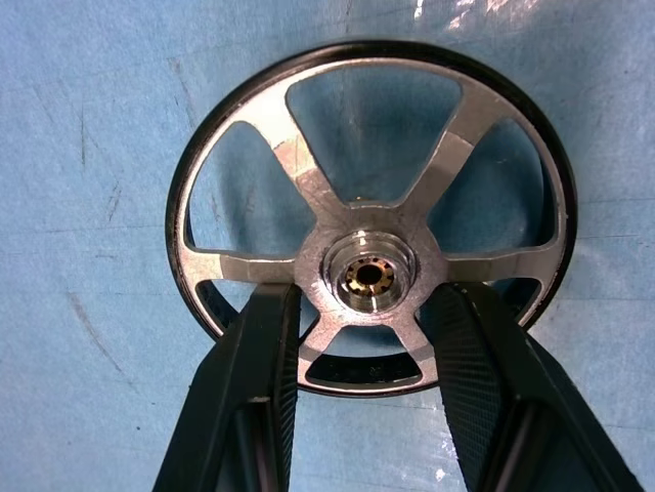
What's the depth to point x=565, y=122? Reply in plain English.
Answer:
Maybe 0.085 m.
How far into the scene is the spoked rotor at pixel x=373, y=220, counting from the camera? Reply in plain English.
Answer:
0.090 m.
distance from the spoked rotor at pixel x=373, y=220 to point x=606, y=244? Reply in plain English.
Answer:
0.056 m or so.
